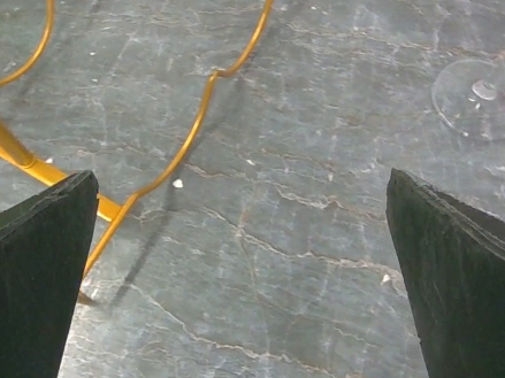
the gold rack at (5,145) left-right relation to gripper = Left.
